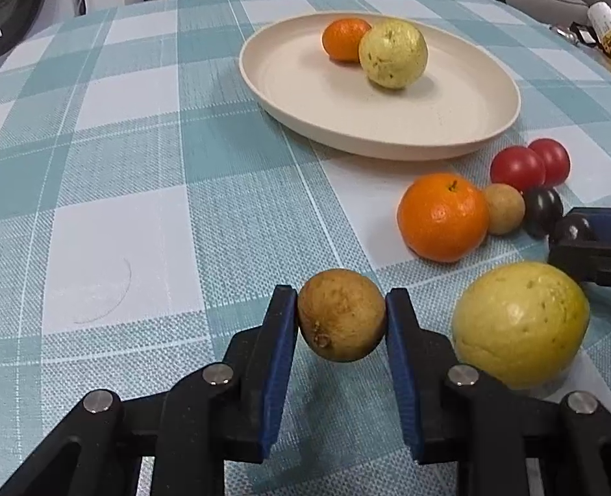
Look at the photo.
depth of the point at (249, 432):
0.074 meters
the point at (254, 29) → the point at (284, 90) length:
0.132 meters
measured depth of the point at (284, 90):
0.255 meters
farther from lens, the point at (254, 29) or the point at (186, 281):
the point at (254, 29)
range the point at (249, 432) to the point at (495, 160):
0.188 meters
range to the point at (321, 366):
0.147 meters
farther item, the point at (495, 160) vs the point at (139, 26):
the point at (139, 26)
